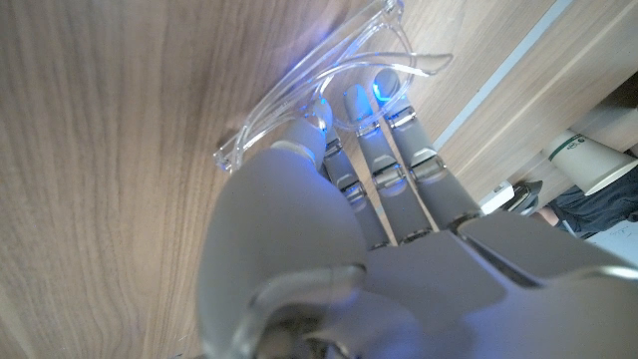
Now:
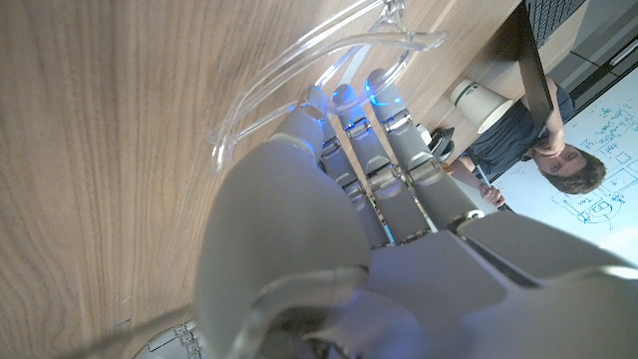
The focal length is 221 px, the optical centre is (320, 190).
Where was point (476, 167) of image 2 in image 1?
[560, 221]
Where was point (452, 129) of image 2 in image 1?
[539, 182]
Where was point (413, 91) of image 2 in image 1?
[508, 149]
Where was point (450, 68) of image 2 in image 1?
[556, 123]
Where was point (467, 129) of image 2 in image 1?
[556, 180]
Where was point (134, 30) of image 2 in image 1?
[245, 112]
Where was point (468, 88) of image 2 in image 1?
[569, 141]
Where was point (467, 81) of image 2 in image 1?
[568, 133]
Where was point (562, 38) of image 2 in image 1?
out of view
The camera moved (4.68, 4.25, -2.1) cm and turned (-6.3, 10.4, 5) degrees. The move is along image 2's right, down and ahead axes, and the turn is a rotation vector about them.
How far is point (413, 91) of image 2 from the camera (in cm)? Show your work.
Same point in image 1: (508, 149)
Lens distortion: small, but non-square pixels can throw off triangulation
Estimated depth ≈ 38.6 cm
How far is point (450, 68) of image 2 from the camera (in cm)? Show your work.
Same point in image 1: (556, 123)
Lens distortion: small, but non-square pixels can throw off triangulation
Estimated depth ≈ 39.8 cm
